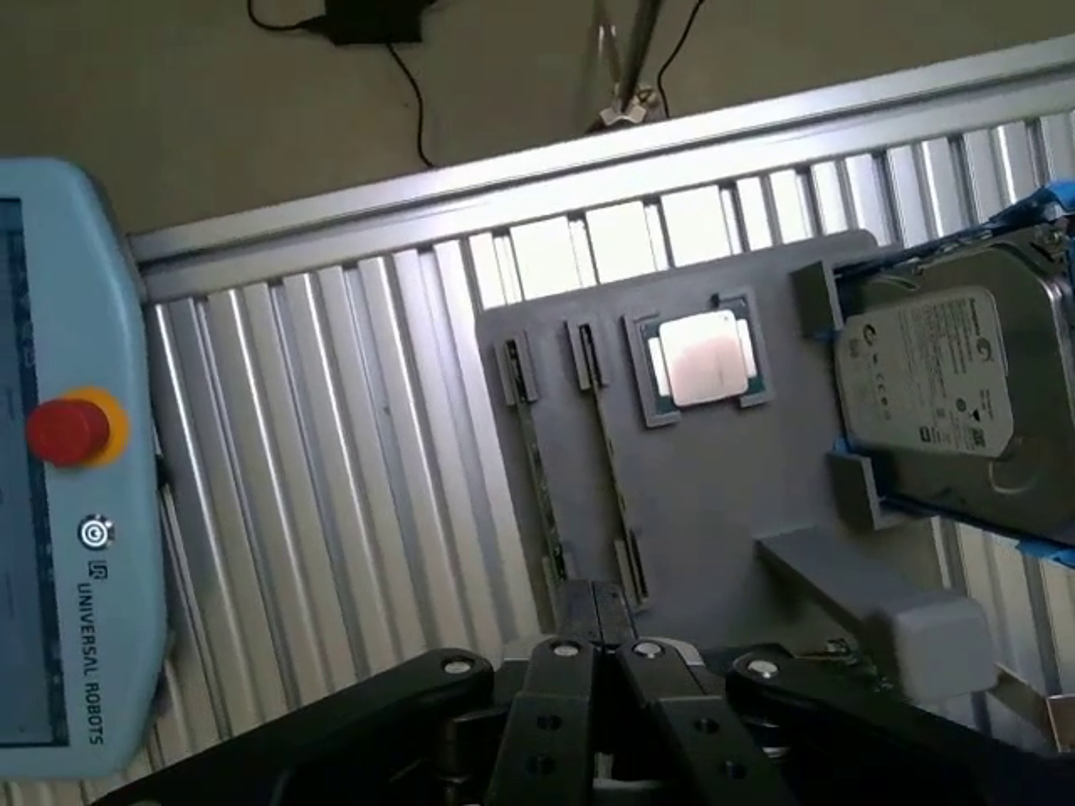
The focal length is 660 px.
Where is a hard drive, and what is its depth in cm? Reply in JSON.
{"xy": [941, 387], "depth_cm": 24.7}
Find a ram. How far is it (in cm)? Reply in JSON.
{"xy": [538, 487], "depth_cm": 33.0}
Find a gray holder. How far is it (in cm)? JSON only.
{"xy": [707, 506], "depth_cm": 33.8}
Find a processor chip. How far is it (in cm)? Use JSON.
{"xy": [704, 360], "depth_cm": 32.2}
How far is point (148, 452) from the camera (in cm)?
30.9
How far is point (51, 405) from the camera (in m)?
0.28
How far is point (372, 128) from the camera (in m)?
1.18
